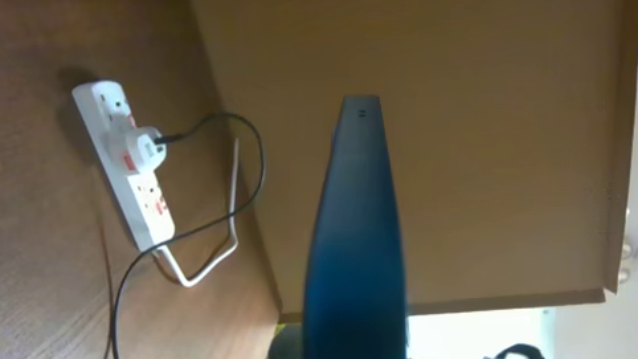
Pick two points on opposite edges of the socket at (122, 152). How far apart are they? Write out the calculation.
Real size ≈ 19.8 cm
Opposite edges: (93, 82), (160, 241)
Size in the image = sqrt((160 - 93)^2 + (241 - 82)^2) = 173 px
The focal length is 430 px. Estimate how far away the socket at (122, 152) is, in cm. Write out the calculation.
Depth = focal length * real size / size in the image = 430 * 19.8 / 173 = 49.2 cm
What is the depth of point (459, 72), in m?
0.81
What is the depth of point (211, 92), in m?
0.83
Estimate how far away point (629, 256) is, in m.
2.76
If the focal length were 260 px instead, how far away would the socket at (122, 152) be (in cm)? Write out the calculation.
Depth = focal length * real size / size in the image = 260 * 19.8 / 173 = 29.8 cm
